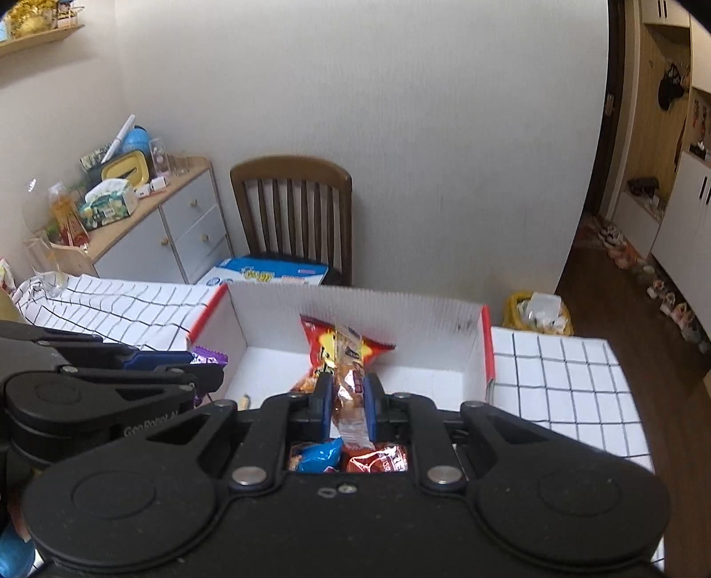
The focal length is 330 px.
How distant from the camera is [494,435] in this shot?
0.229 feet

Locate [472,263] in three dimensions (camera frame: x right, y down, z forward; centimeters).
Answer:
(43.5, -14.1, 110.5)

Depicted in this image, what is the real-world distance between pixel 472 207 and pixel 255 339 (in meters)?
0.843

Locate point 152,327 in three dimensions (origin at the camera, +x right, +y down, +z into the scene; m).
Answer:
(-0.300, 0.037, 0.442)

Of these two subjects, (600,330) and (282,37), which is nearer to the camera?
(282,37)

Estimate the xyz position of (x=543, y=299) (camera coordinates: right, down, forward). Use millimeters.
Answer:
(689, -14, 1025)

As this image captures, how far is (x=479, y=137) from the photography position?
0.816m

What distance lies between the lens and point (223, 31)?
689 millimetres

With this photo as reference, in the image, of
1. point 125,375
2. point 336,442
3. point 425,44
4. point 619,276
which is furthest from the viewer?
point 619,276

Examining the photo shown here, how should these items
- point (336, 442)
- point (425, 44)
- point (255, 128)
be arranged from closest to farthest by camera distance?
1. point (336, 442)
2. point (425, 44)
3. point (255, 128)

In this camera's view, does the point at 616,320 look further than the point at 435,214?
Yes

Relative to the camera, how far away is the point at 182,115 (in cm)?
89.1

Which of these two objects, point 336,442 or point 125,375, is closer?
point 125,375

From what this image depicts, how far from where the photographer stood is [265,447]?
6.7 cm

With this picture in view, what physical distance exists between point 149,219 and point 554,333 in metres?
1.292

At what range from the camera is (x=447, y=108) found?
2.564 feet

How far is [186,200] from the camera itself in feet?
2.990

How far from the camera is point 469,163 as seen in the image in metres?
0.878

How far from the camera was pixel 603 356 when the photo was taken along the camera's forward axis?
1.174 feet

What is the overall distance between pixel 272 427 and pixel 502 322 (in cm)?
132.8

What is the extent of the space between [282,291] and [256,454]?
0.281m

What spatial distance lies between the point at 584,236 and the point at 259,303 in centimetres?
253.6

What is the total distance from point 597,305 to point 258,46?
1.994 metres
